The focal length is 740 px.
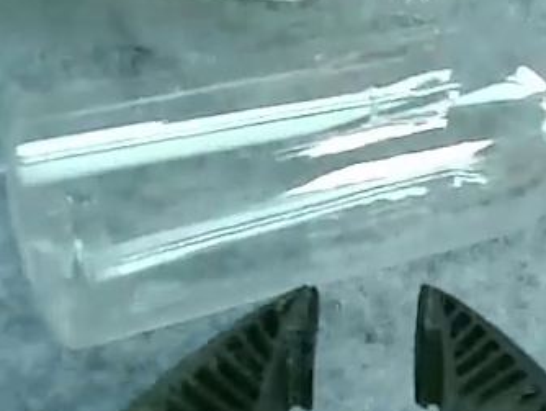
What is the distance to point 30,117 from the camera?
0.151 meters

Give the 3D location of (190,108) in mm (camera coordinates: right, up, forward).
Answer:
(-17, 20, 153)

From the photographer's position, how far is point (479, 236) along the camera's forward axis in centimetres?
15.1

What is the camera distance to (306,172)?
151 millimetres

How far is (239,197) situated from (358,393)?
0.148 ft

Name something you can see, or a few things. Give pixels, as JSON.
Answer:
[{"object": "uncapped clear bottle", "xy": [281, 182]}]

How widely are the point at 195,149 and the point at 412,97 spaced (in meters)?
0.047

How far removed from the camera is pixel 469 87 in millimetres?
157

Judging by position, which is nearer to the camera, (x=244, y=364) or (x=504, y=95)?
(x=244, y=364)

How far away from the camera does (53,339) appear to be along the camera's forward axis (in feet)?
0.471

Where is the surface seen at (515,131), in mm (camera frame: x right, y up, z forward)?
(53, 16, 156)

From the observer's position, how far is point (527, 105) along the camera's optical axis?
0.157 metres

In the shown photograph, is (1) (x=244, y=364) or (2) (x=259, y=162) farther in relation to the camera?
(2) (x=259, y=162)

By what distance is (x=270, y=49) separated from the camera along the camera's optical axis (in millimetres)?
156

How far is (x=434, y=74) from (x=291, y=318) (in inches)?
2.69

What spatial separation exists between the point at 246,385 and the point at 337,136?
0.064 meters

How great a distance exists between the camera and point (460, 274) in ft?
0.491
